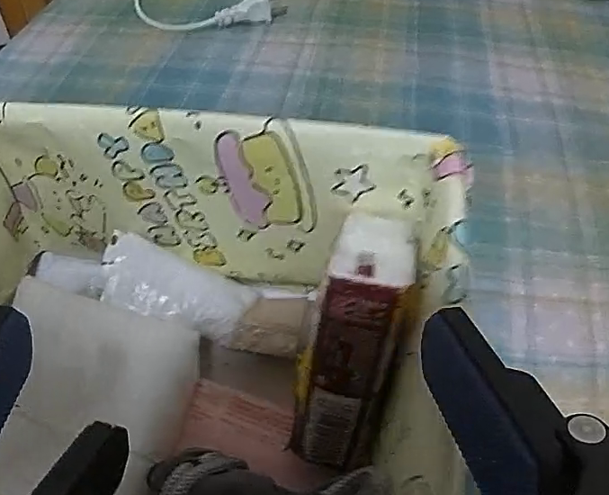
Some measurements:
**Question:** Can you tell how far the spot at pixel (243, 481) is from the camera?
**Answer:** approx. 6 inches

**Question:** What's the camera depth reading for the upright tissue pack seen at (355, 339)?
**Answer:** approx. 6 inches

**Question:** Estimate depth: the folded white cloth seen at (94, 356).
**Answer:** approx. 7 inches

**Question:** checking depth order, the spot at pixel (594, 205) or the yellow cartoon-print fabric bin seen at (194, 166) nearer the camera?
**Answer:** the yellow cartoon-print fabric bin seen at (194, 166)

**Question:** Find the depth of the white plastic-wrapped roll seen at (165, 283).
**Answer:** approx. 8 inches

**Question:** Is the spot at pixel (247, 191) more distant from the camera than 10 inches? Yes or no?
**Answer:** no

**Question:** Please tell me the depth of the spot at pixel (557, 357) as seen from the camera.
**Answer:** approx. 9 inches

